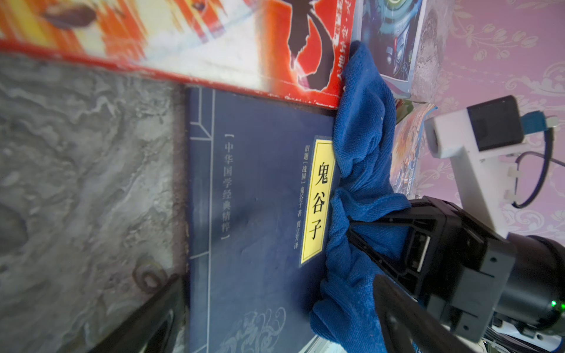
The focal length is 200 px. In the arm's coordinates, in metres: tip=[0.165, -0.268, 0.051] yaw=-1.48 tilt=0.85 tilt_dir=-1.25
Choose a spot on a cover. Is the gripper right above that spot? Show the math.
Cover: at (263, 173)
Going straight down, the gripper lands at: (242, 255)
Gap right in the image ≈ 0.019 m
Gap up in the image ≈ 0.042 m
Image right, in the arm's axes = (cos(yaw), sin(yaw)) = (cos(-1.48), sin(-1.48)) = (0.091, -0.996)
Image up, in the arm's axes = (-sin(yaw), cos(yaw)) = (0.996, 0.091)
Move = gap right · image right + gap up · image up = 0.019 · (0.091, -0.996) + 0.042 · (0.996, 0.091) = (0.044, -0.015) m
New position = tip + move = (0.165, -0.268) + (0.044, -0.015) = (0.209, -0.283) m
Distance to move = √(0.044² + (-0.015)²) = 0.046 m
Lined up (within 0.02 m)? 0.046 ≥ 0.02, so no
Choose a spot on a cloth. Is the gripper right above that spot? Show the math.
Cloth: at (344, 320)
Going straight down, the gripper lands at: (242, 255)
Gap right in the image ≈ 0.061 m
Gap up in the image ≈ -0.070 m
Image right, in the arm's axes = (cos(yaw), sin(yaw)) = (cos(-1.48), sin(-1.48)) = (0.091, -0.996)
Image up, in the arm's axes = (-sin(yaw), cos(yaw)) = (0.996, 0.091)
Move = gap right · image right + gap up · image up = 0.061 · (0.091, -0.996) + (-0.070) · (0.996, 0.091) = (-0.064, -0.067) m
New position = tip + move = (0.165, -0.268) + (-0.064, -0.067) = (0.101, -0.335) m
Distance to move = √((-0.064)² + (-0.067)²) = 0.093 m
Lined up (within 0.02 m)? 0.093 ≥ 0.02, so no
